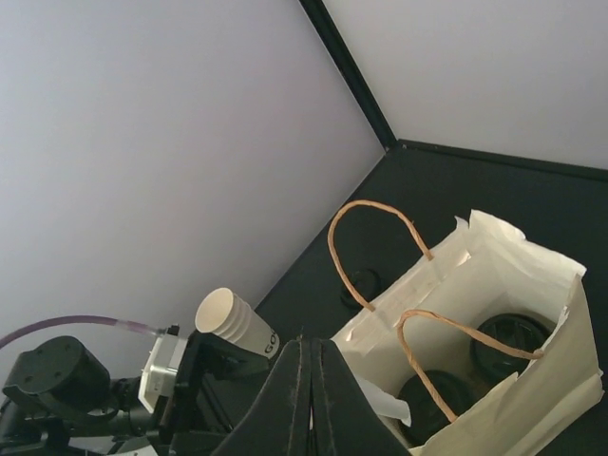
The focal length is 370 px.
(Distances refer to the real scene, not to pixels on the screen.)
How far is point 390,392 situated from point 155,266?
52.8 centimetres

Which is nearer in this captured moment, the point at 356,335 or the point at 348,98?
the point at 356,335

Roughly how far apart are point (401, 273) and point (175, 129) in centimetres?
50.1

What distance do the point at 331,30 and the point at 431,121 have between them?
0.292 m

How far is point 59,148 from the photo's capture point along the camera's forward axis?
1.992 ft

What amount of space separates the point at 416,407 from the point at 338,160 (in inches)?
25.12

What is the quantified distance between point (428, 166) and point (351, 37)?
320 mm

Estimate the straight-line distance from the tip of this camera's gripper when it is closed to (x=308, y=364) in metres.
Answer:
0.015

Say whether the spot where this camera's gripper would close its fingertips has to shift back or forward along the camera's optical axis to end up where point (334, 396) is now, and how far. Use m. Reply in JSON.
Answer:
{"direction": "back", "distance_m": 0.029}

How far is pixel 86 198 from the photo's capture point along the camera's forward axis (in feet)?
2.138

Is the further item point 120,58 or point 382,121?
point 382,121

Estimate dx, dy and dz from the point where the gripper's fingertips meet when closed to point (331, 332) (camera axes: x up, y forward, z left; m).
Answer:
(-0.160, 0.603, -0.055)

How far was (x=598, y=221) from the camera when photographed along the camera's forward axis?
0.546 metres

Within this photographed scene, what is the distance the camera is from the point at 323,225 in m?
0.971

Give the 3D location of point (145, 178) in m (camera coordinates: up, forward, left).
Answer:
(0.096, 0.696, 0.290)

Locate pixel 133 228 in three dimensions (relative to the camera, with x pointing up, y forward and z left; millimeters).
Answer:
(1, 711, 320)

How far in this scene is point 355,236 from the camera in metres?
0.816

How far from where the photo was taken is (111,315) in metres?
0.739

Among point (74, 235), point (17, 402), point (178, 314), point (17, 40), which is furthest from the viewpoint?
point (178, 314)

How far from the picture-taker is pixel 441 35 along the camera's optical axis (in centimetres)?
61.5

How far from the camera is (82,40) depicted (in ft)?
1.907

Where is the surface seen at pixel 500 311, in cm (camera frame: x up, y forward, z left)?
(-10.2, 45.7, -24.8)

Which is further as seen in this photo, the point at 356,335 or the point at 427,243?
the point at 427,243

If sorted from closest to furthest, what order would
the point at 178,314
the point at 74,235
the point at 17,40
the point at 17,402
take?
the point at 17,402 → the point at 17,40 → the point at 74,235 → the point at 178,314

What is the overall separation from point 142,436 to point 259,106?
2.039ft

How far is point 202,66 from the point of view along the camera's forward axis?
0.692 m

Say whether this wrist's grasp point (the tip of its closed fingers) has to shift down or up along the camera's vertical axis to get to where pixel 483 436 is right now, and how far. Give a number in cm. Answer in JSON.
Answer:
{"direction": "down", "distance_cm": 13.3}
